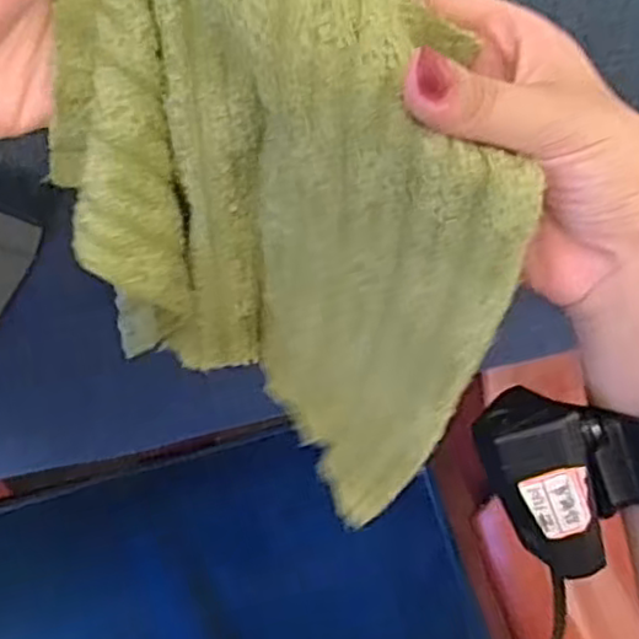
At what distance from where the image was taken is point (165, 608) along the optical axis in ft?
2.798

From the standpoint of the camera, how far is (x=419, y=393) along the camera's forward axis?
28.4cm

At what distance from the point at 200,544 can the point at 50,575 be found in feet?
0.562

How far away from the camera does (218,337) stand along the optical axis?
33.6cm

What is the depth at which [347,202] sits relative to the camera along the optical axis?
26.6cm

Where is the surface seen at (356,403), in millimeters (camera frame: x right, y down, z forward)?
(14, 32, 304)

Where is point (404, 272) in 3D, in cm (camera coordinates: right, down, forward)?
(2.8, -1.6, 27.5)

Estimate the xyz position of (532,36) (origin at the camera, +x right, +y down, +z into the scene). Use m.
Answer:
(0.068, -0.092, 0.275)

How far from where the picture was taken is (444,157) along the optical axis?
0.242 m

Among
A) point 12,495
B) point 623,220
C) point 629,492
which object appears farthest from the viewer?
point 12,495

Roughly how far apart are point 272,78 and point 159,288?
8.9 cm

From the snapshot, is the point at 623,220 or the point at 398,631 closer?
the point at 623,220

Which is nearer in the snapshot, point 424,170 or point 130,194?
point 424,170

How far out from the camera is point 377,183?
0.841ft

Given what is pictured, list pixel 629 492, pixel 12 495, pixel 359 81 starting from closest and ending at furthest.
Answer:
pixel 359 81 → pixel 629 492 → pixel 12 495

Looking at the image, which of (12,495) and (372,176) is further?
(12,495)

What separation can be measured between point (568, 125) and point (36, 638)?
80.4 cm

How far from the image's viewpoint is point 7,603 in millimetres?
832

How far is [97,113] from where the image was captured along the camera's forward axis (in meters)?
0.256

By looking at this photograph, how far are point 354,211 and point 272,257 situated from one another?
0.190 ft

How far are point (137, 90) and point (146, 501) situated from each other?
690 mm

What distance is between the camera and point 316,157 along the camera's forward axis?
10.13 inches

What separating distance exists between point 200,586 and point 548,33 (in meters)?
0.727
